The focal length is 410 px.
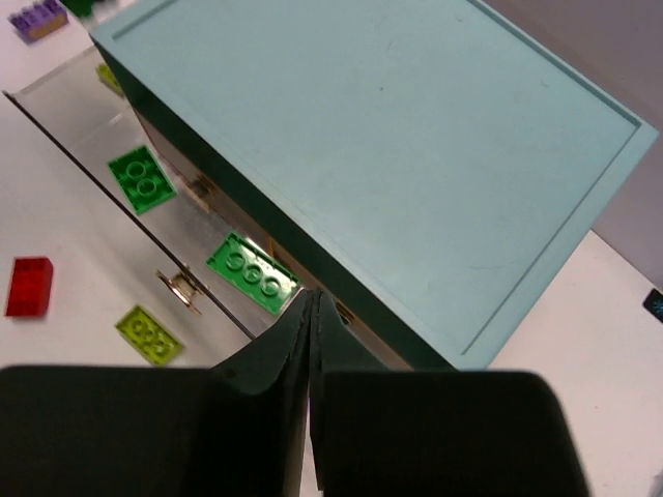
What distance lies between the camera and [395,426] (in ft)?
0.10

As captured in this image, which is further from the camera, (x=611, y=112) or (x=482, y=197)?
(x=611, y=112)

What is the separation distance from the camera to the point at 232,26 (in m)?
0.28

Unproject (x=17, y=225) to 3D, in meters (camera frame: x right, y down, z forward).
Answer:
(-0.355, -0.033, 0.453)

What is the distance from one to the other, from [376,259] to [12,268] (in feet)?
1.33

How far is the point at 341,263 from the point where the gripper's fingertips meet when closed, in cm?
8.7

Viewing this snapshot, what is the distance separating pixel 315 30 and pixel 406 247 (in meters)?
0.17

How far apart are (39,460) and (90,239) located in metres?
0.50

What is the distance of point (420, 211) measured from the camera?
0.25 m

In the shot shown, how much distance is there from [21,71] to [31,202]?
0.19 m

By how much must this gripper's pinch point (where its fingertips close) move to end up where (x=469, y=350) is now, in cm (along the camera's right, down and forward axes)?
(8.3, 3.7, 7.5)

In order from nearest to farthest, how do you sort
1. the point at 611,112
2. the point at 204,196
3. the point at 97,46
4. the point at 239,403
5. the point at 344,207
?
the point at 239,403 < the point at 344,207 < the point at 97,46 < the point at 611,112 < the point at 204,196

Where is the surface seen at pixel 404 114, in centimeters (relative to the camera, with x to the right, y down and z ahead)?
(4.9, -9.4, 27.1)

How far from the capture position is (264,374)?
0.07 meters

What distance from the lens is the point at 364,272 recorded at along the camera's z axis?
23.4cm

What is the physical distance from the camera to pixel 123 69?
266 mm

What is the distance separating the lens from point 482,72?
11.33 inches

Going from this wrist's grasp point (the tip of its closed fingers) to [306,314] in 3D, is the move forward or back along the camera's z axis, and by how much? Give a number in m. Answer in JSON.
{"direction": "back", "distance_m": 0.032}

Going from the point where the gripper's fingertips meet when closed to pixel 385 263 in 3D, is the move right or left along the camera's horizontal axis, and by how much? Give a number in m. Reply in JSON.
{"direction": "right", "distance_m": 0.038}

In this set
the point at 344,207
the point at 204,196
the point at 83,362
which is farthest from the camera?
the point at 83,362

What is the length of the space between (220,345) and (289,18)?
31.8 cm

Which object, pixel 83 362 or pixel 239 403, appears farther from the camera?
pixel 83 362

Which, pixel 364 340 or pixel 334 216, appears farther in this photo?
pixel 364 340

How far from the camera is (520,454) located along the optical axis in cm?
3.0

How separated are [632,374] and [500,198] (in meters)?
0.37

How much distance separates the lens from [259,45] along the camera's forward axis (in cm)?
27.7

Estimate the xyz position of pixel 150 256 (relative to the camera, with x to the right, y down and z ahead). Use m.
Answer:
(-0.205, 0.002, 0.458)
